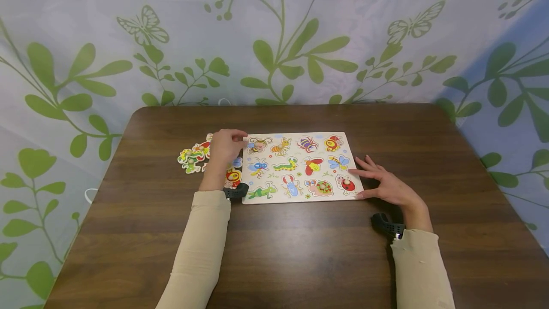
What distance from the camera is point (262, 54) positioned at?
50.4 cm

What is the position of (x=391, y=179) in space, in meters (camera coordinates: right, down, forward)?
(0.265, 0.059, 0.443)

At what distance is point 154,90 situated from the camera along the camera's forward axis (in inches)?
25.15

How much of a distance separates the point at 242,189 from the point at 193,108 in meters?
0.383

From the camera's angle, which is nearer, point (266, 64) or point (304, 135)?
point (266, 64)

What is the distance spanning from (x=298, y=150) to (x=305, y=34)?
0.308m

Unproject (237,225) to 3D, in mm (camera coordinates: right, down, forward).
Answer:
(-73, 172, 443)

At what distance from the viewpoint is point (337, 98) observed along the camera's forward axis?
2.134 ft

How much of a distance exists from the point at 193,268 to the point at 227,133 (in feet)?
0.999

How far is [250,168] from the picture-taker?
1.729ft

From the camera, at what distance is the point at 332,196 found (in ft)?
1.591

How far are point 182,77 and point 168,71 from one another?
1.53 inches

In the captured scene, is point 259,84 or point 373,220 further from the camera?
point 259,84

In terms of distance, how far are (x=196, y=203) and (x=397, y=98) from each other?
2.307 ft

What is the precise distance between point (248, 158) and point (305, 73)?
1.017 feet

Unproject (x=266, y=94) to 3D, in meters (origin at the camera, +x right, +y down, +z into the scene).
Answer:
(-0.013, -0.211, 0.626)

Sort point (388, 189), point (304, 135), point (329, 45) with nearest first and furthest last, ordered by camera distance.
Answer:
point (388, 189) → point (329, 45) → point (304, 135)

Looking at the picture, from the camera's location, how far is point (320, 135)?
591 mm

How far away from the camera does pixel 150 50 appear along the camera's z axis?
1.649 feet

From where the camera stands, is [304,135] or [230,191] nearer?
[230,191]

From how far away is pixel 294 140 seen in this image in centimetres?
57.4

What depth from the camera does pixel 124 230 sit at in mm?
435

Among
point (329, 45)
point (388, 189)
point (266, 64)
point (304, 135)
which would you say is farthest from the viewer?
point (304, 135)
